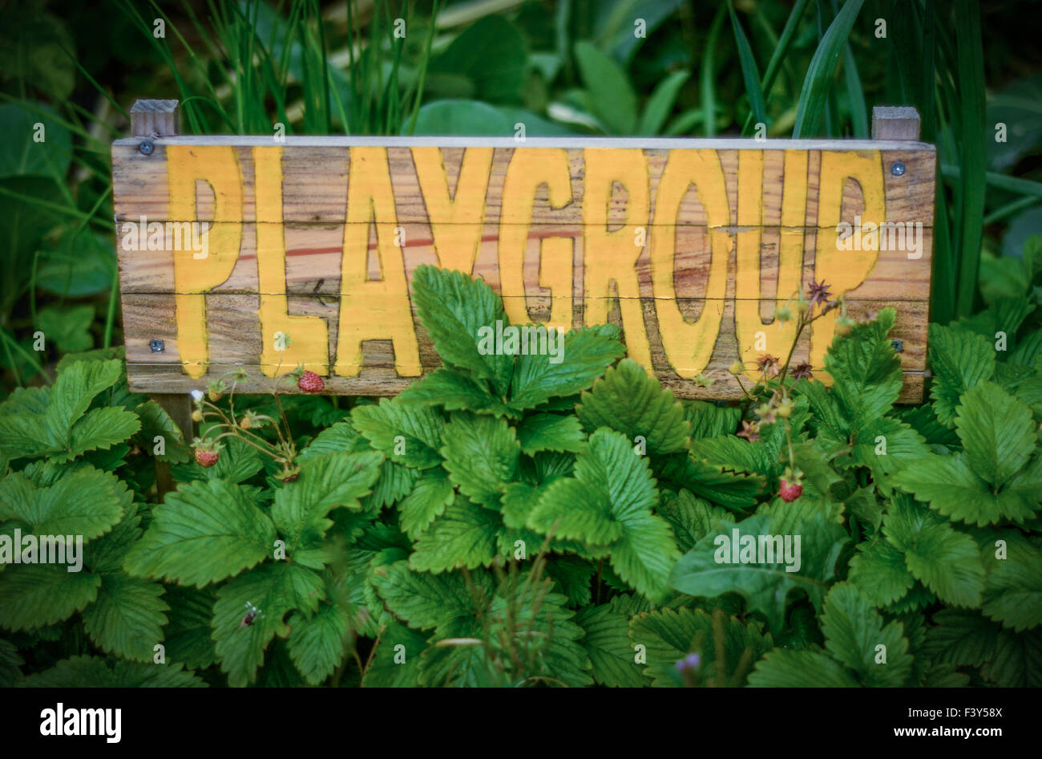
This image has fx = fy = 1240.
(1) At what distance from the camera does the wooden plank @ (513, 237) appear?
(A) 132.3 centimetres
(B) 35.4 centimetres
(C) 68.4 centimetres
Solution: C
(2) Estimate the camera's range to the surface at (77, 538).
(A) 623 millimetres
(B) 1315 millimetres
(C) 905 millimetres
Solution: A
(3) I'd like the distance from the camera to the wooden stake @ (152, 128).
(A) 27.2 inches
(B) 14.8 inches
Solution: A
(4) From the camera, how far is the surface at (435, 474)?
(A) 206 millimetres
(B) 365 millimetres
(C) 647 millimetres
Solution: C
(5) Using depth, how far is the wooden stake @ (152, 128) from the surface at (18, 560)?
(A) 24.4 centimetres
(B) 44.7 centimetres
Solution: A
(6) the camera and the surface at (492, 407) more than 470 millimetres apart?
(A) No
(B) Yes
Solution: B
